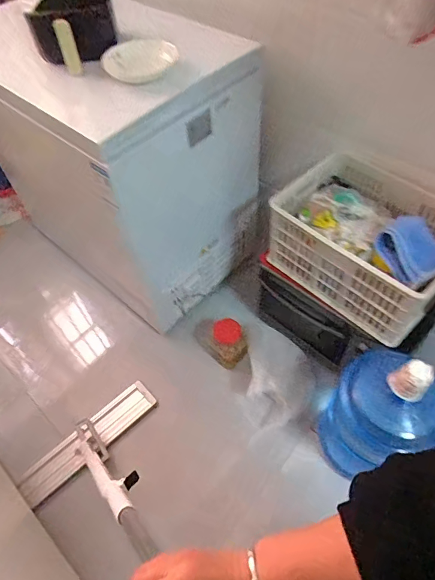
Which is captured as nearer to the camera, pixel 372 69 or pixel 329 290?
pixel 372 69

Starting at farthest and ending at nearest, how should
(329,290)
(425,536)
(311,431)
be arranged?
(311,431) > (329,290) > (425,536)

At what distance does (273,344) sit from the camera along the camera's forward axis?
1.265m

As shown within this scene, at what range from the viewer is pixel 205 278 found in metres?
1.398

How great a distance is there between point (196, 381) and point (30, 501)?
57.1 centimetres

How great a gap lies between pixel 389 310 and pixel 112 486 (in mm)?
721

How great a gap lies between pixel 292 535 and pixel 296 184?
3.056 ft

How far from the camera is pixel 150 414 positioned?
1274 mm

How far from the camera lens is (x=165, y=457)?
120.6 cm

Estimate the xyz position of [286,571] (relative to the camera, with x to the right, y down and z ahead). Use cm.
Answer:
(6.2, 25.3, 35.8)

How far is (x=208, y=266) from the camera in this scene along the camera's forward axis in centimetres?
138.2

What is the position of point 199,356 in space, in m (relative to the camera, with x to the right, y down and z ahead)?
(-0.062, 0.234, 1.402)

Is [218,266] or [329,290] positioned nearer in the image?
[329,290]

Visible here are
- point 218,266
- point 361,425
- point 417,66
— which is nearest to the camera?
point 417,66

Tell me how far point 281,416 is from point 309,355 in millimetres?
207

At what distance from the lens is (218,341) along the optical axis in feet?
4.388

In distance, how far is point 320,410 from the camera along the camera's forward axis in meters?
1.206

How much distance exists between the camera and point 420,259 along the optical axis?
2.910ft

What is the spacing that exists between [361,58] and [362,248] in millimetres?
394

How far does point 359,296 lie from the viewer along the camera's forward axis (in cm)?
101.3

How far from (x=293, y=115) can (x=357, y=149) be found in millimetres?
198

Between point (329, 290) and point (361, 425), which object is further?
point (329, 290)

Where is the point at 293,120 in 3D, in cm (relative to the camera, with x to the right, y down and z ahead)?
(21.1, -46.7, 109.6)
